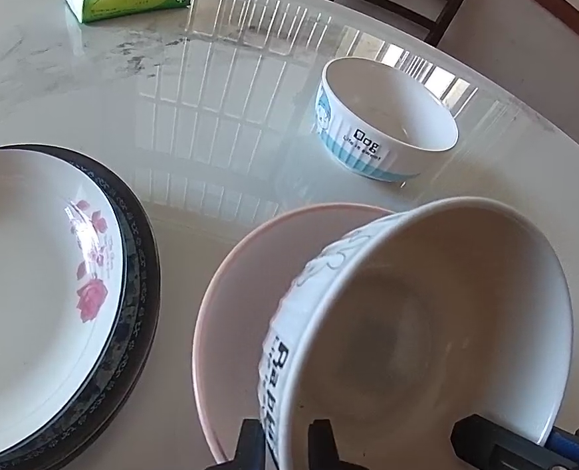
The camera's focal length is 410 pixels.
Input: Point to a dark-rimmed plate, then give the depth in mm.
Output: column 142, row 295, 174 mm
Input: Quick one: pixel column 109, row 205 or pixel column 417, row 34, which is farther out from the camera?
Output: Comparing pixel column 417, row 34 with pixel column 109, row 205, the object at greater depth is pixel column 417, row 34.
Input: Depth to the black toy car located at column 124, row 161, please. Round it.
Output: I can't find the black toy car in this picture.
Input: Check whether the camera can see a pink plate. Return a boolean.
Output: True
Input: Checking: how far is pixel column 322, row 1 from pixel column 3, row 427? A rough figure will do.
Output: In the real scene, pixel column 322, row 1 and pixel column 3, row 427 are separated by 629 mm, point to point.
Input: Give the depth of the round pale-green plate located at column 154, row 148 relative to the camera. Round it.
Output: I can't answer that: there isn't a round pale-green plate in the photo.
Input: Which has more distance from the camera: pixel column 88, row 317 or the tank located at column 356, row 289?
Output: I'd need a view that shows the tank, and this one doesn't.
